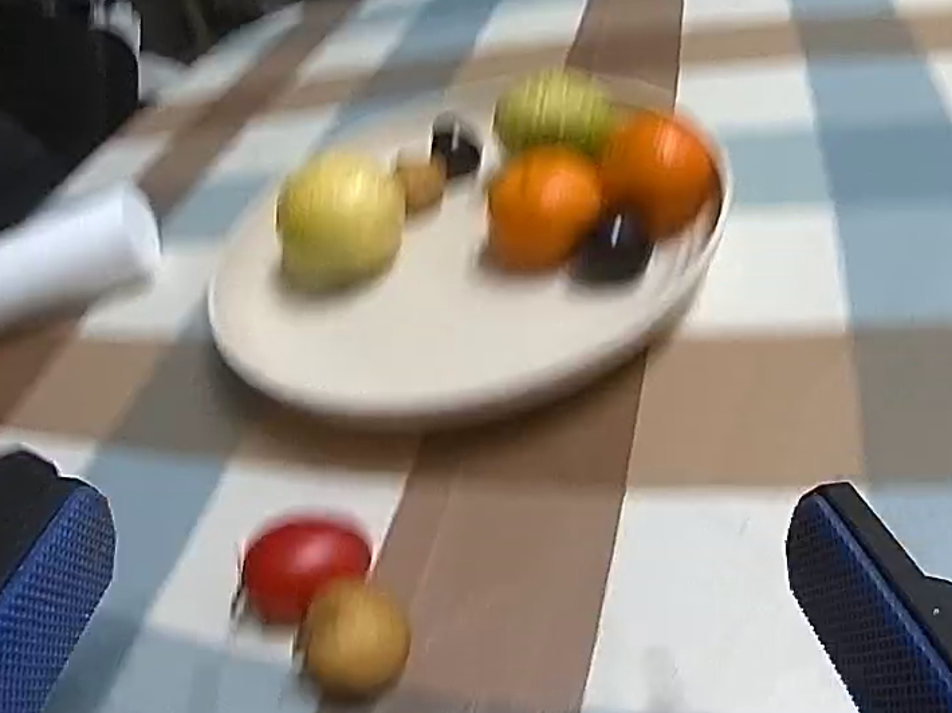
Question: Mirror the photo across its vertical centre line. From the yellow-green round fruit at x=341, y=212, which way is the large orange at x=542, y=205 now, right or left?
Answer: left

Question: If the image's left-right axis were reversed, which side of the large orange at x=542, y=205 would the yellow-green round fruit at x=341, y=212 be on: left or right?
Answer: right

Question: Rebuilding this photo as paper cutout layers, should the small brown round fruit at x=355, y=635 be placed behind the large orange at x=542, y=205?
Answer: no

